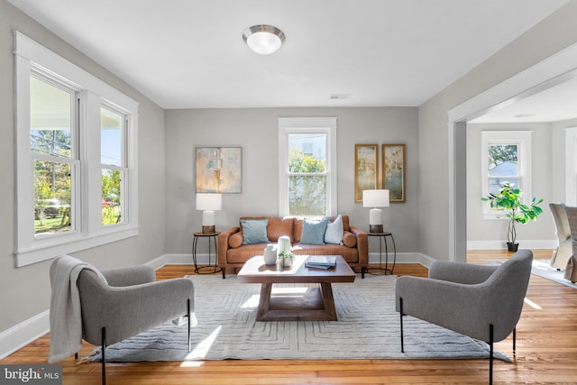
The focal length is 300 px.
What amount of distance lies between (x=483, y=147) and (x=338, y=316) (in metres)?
5.30

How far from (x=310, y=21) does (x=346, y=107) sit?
8.82 feet

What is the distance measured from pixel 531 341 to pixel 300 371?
193 cm

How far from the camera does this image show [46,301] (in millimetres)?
2654

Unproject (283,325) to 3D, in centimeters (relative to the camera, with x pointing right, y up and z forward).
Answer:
(-4, -120, 270)

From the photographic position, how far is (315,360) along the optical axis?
216 cm

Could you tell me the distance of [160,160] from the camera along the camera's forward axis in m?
5.03

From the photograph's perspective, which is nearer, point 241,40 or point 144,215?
point 241,40

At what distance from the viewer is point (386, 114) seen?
5125mm

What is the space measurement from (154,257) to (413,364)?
158 inches

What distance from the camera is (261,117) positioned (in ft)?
16.9

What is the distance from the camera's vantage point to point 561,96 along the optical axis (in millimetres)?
4547

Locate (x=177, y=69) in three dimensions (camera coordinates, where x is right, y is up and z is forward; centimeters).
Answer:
(-133, 147, 357)

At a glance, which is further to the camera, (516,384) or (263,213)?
(263,213)

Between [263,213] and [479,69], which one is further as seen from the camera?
[263,213]

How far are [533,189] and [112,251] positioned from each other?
7.65 m

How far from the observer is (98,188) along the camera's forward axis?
132 inches

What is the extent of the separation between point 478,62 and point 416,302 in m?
2.84

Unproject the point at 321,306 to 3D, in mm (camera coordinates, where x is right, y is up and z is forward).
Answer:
(329, -1134, 2979)

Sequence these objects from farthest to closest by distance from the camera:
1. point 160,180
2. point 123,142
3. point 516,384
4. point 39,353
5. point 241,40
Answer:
1. point 160,180
2. point 123,142
3. point 241,40
4. point 39,353
5. point 516,384

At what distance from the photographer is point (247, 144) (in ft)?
16.9

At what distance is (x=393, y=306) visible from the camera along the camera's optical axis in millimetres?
3145

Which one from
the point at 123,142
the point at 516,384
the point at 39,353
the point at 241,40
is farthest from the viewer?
the point at 123,142
